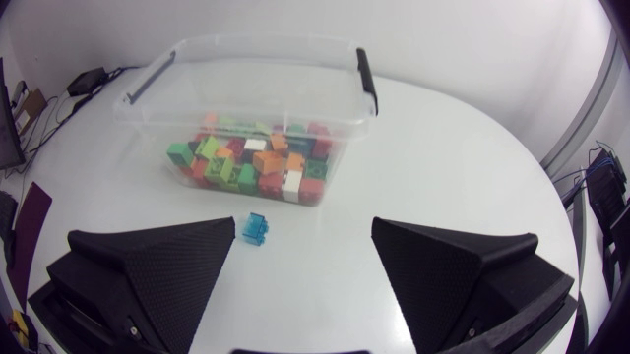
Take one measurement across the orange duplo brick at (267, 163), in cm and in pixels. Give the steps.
Actual size ≈ 3.4 cm
Edges: (253, 163), (283, 163)
Size in pixels = 283 − 253 = 30 px
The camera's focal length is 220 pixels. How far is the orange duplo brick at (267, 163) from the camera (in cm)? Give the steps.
Distance = focal length × actual size ÷ size in pixels = 220 × 3.4 ÷ 30 = 24.9 cm
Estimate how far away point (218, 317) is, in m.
0.212
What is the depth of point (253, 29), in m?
0.516
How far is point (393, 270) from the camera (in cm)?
8.0
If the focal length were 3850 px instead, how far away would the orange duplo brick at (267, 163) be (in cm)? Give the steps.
Distance = focal length × actual size ÷ size in pixels = 3850 × 3.4 ÷ 30 = 436.3 cm
